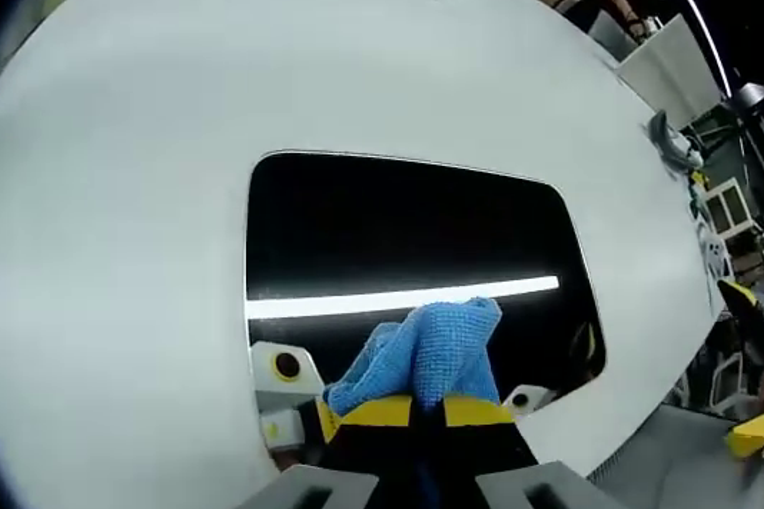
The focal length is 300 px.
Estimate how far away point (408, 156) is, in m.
0.18
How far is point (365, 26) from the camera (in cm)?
22.4
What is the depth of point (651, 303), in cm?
27.3
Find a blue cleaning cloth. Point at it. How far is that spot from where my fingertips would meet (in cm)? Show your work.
Where the fingertips would meet: at (414, 390), depth ≈ 12.4 cm
Blue cleaning cloth: at (429, 348), depth ≈ 11.6 cm
Ahead = object depth - fingertip depth = 11.6 - 12.4 = -0.8 cm
Right of the fingertips ≈ 0.6 cm
Down from the fingertips ≈ -2.1 cm
Distance = √(ahead² + right² + down²) = √((-0.8)² + 0.6² + (-2.1)²) = 2.3 cm
